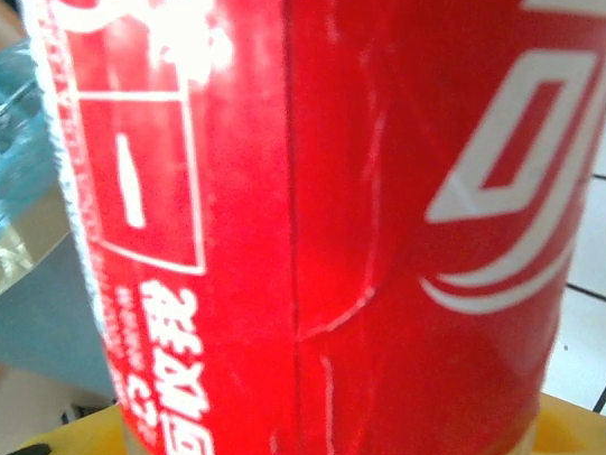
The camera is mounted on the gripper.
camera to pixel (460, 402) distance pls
56 mm or so.
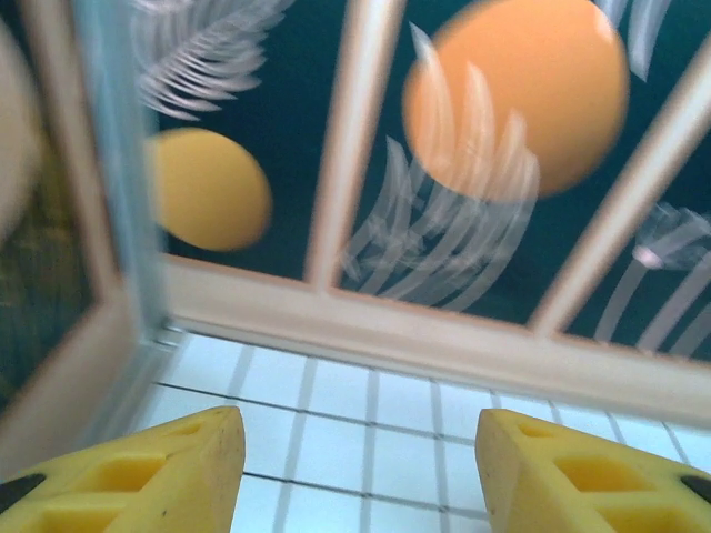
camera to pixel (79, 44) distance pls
425 mm or so.
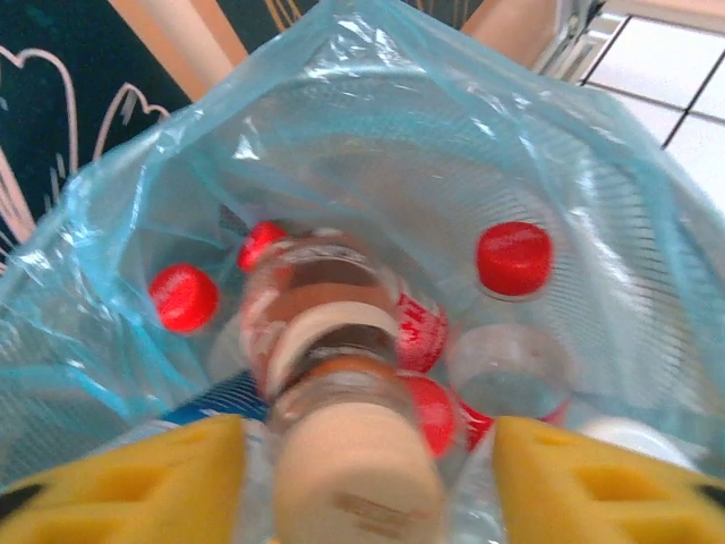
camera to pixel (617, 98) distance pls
449 mm or so.
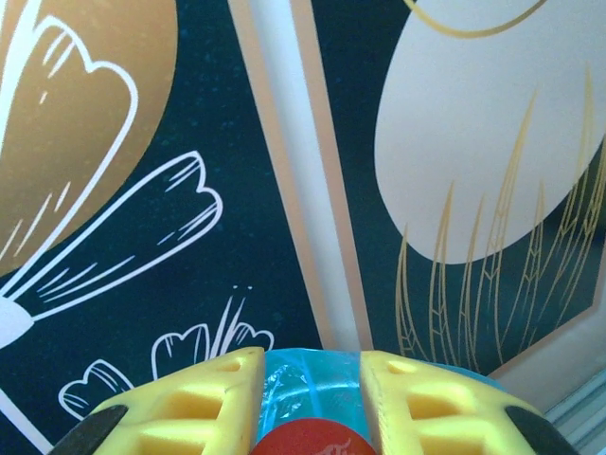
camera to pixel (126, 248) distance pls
194 mm or so.
